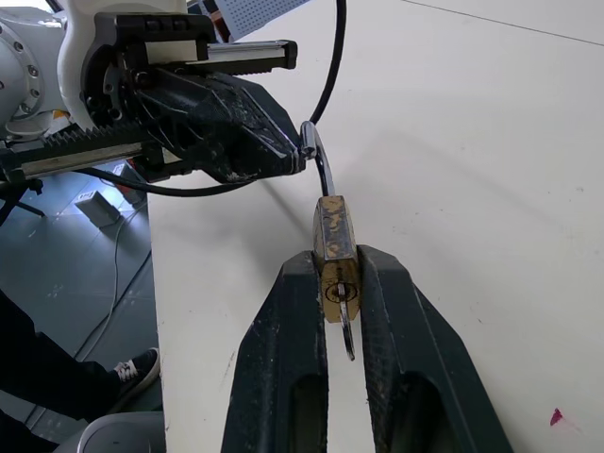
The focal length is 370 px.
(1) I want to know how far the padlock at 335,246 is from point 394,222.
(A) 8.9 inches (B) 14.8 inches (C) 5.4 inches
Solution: (C) 5.4 inches
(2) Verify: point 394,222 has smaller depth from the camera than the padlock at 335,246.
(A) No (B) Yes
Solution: (A) No
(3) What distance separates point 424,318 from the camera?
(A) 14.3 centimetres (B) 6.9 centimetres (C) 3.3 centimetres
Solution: (B) 6.9 centimetres
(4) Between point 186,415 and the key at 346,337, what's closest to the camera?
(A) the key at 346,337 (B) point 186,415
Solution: (A) the key at 346,337
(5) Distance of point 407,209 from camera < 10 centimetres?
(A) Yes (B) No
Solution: (B) No
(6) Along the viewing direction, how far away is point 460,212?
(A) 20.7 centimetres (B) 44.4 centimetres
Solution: (A) 20.7 centimetres
